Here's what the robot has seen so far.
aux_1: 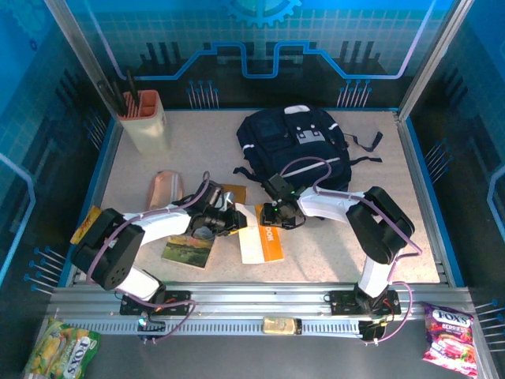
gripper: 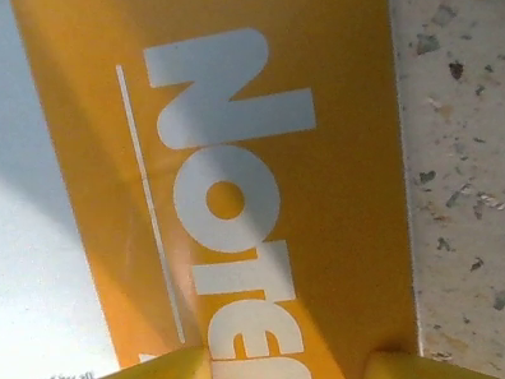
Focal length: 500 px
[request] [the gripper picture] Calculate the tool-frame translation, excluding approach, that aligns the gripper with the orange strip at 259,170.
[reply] 0.6 cm to the left, 3.9 cm up
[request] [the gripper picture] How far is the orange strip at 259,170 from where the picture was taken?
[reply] 8.1 cm
